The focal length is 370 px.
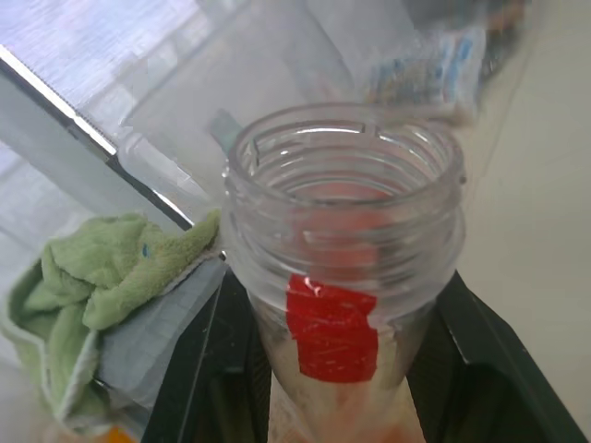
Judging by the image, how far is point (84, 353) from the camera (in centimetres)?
27.5

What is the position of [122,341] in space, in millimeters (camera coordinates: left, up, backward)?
(133, -92, -279)

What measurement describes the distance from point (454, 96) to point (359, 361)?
1.476ft

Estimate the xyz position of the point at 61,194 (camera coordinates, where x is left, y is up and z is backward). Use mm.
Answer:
(360, 43, -558)

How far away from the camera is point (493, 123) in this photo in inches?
16.69

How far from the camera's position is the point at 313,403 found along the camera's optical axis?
0.230ft

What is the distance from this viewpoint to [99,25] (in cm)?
54.6

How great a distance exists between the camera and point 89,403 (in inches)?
10.76

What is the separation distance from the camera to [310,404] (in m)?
0.07

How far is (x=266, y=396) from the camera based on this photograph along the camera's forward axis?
0.228ft

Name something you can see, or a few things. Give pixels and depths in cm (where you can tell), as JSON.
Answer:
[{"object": "uncapped clear plastic bottle", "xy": [346, 269]}, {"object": "green towel", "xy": [102, 286], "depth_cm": 29.2}]

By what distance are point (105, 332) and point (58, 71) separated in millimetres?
438

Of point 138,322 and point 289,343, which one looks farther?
point 138,322

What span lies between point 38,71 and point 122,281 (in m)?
0.43

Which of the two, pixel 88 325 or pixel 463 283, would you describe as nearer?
pixel 463 283

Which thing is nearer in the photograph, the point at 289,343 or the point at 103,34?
the point at 289,343

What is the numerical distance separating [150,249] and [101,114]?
1.270ft

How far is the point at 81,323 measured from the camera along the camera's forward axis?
0.999ft
